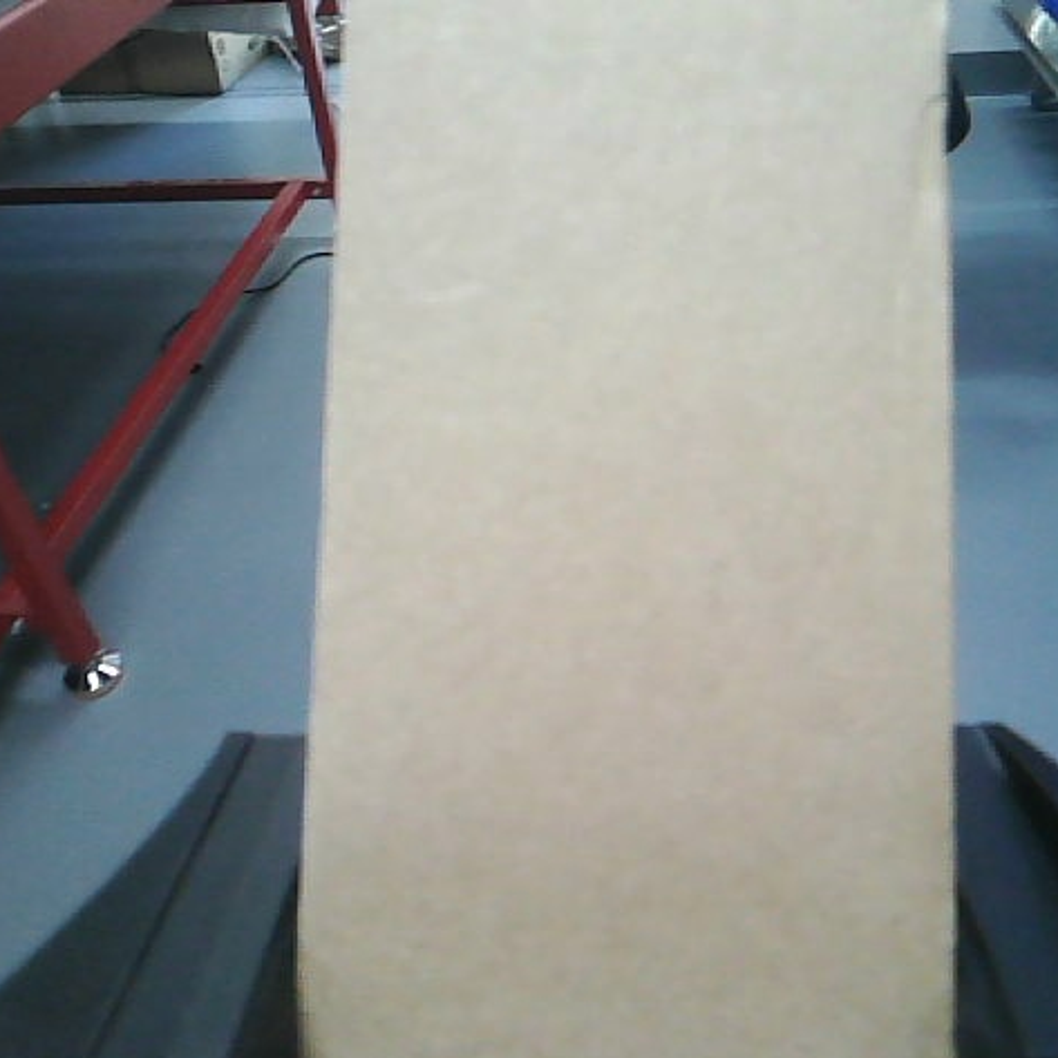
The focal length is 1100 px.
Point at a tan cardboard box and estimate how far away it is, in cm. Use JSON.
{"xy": [631, 513], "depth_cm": 8.1}
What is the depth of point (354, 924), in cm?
8.1
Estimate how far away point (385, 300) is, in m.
0.08
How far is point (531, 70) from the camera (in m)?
0.08
